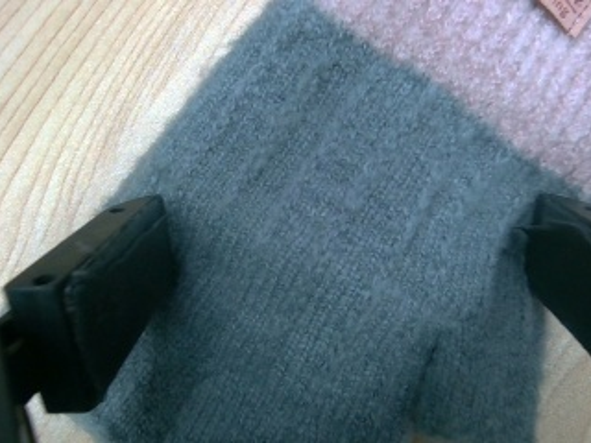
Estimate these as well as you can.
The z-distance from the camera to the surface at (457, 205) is 9.4 centimetres.
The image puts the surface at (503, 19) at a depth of 10.2 centimetres.
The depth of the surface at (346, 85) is 10.0 centimetres.
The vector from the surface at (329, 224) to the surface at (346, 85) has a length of 3.6 centimetres.
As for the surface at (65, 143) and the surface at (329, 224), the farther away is the surface at (65, 143).
